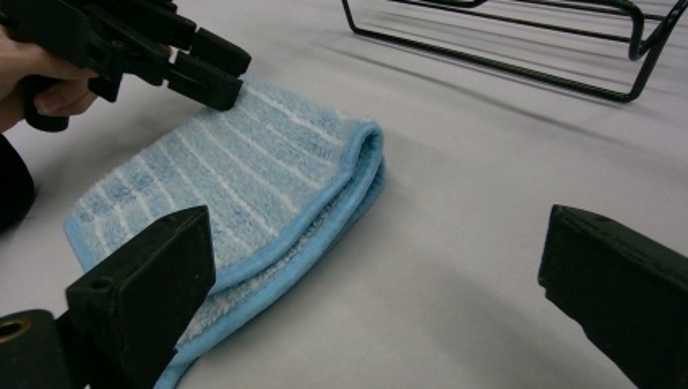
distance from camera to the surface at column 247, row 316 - 14.4 cm
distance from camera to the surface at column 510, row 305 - 13.1 cm
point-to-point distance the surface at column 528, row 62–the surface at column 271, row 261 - 18.6 cm
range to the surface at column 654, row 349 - 6.4 cm
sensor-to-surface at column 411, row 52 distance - 24.7 cm
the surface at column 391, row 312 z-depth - 14.2 cm
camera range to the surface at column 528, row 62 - 20.8 cm
